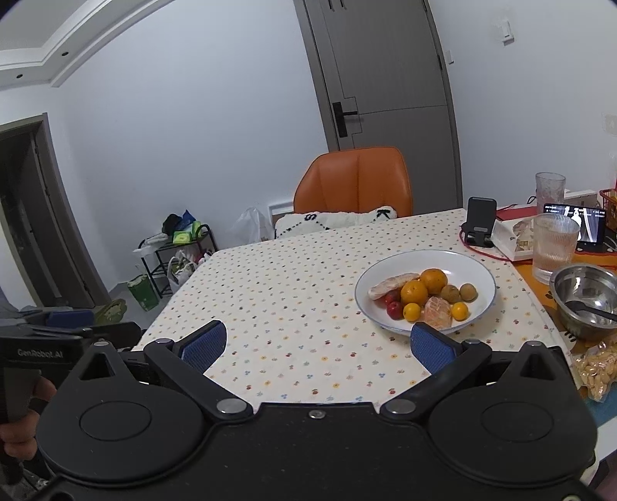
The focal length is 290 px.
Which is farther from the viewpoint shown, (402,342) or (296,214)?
(296,214)

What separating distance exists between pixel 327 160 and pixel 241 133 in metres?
1.029

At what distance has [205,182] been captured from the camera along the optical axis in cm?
198.6

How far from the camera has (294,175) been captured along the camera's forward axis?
1.928 metres

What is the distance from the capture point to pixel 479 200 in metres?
0.547

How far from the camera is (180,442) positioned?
41mm

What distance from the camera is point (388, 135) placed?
1.743 m

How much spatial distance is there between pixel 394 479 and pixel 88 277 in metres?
3.203

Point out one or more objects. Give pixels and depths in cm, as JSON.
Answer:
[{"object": "white plate", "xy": [478, 270], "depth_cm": 39.7}]

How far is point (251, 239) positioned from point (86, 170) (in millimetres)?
1858

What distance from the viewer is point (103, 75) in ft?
5.193

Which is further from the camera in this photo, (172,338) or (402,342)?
(172,338)

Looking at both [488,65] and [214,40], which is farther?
[214,40]

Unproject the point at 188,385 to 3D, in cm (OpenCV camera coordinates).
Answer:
(-3.2, 3.3, 6.2)

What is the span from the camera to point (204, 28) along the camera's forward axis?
1461mm

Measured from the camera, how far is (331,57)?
1.538 meters

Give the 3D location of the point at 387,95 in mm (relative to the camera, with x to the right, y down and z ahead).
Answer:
(453, -1033, 1623)

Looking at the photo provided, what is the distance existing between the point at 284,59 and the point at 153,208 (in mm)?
1545
